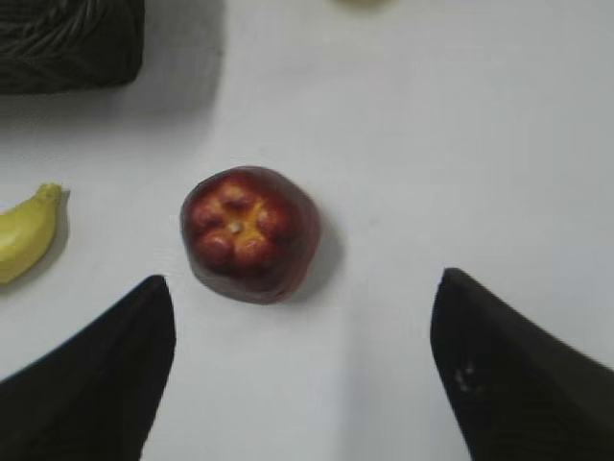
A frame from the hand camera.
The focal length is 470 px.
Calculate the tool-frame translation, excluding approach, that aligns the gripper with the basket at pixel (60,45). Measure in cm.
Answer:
Left by 10.5 cm, up by 5.4 cm
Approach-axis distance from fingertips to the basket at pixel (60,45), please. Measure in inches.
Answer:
Approx. 4.9 in
